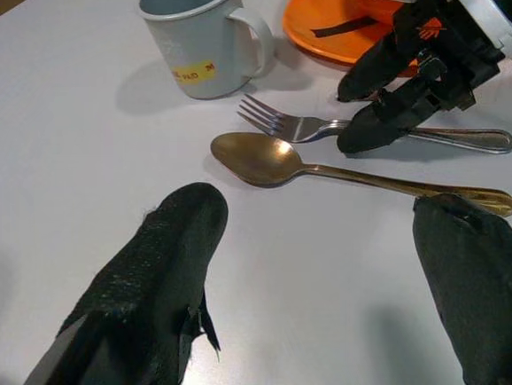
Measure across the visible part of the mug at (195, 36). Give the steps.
Actual span ≈ 7.6 cm
Edges: (162, 54), (247, 9)
Span in pixels = sqrt((247 - 162)^2 + (54 - 9)^2) = 96 px
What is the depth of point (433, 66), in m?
0.186
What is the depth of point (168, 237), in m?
0.070
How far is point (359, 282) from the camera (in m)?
0.193
